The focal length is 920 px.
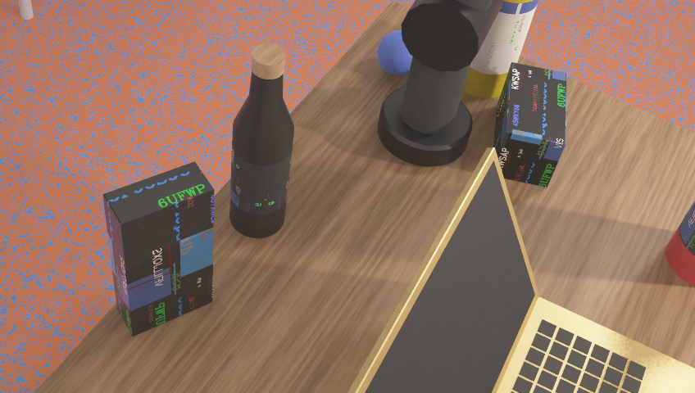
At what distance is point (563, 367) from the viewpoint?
0.910 meters

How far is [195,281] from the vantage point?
2.885 feet

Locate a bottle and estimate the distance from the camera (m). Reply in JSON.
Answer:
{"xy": [261, 149], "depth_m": 0.880}

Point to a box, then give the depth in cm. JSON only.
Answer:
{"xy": [161, 246], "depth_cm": 81.1}

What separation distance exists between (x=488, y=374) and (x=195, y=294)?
0.291 m

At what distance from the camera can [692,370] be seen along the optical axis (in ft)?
3.036

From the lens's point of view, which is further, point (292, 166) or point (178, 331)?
point (292, 166)

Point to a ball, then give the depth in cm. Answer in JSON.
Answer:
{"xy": [394, 54], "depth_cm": 113.9}

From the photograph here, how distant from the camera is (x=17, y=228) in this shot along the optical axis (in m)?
1.809

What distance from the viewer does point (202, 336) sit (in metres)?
0.898

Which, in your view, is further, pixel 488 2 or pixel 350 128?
pixel 350 128

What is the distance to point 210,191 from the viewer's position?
792mm

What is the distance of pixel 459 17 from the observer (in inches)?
36.28

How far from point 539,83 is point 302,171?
11.77 inches

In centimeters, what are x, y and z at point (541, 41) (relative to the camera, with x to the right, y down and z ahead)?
(50.2, -40.2, 239.1)

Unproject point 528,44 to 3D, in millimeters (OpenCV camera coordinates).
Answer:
(465, -391, 2375)

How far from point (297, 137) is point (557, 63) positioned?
1410 millimetres

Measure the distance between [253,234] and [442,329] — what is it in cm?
27.7

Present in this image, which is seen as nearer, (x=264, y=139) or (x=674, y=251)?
(x=264, y=139)

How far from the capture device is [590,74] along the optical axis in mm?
2328
